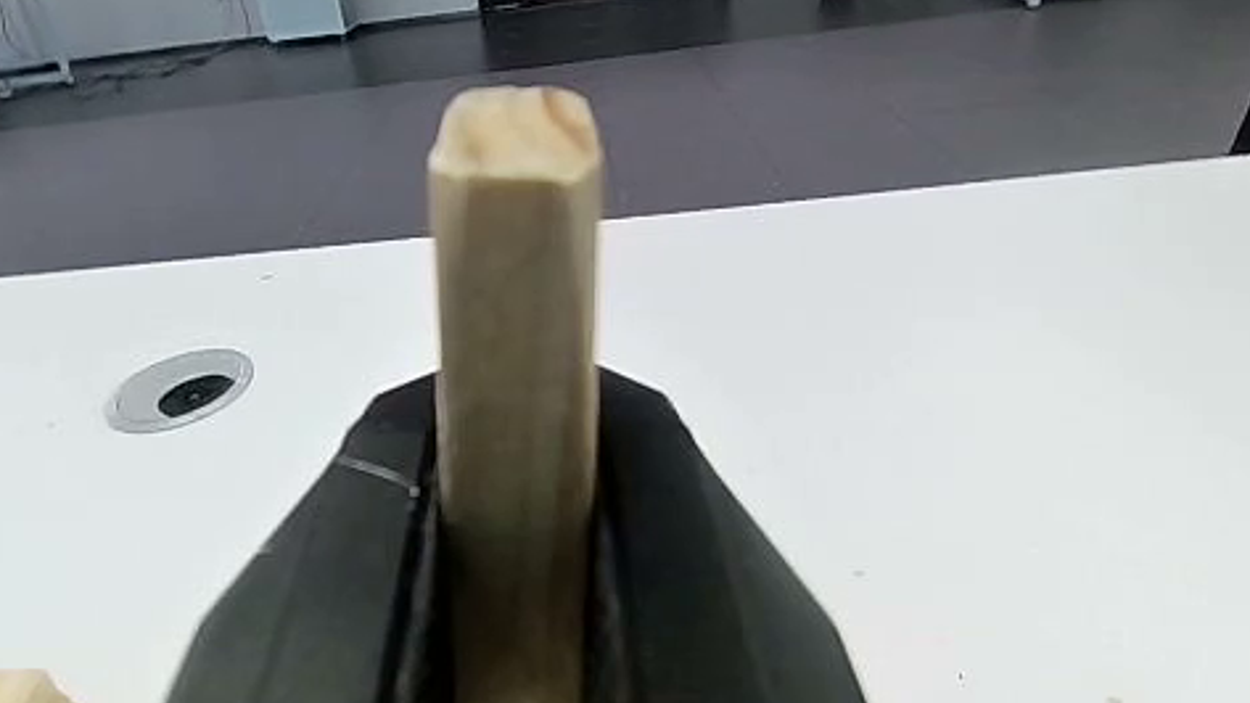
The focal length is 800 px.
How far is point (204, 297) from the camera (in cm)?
41.3
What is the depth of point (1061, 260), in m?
0.342
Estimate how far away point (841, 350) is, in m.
0.305
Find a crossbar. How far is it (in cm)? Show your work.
Location: (511, 262)
Edges: (440, 504), (593, 504)
Size in pixels = 593 - 440 = 153 px
Physical size: about 1.3 cm
Depth = focal length * physical size / size in pixels = 800 * 1.3 / 153 = 6.8 cm
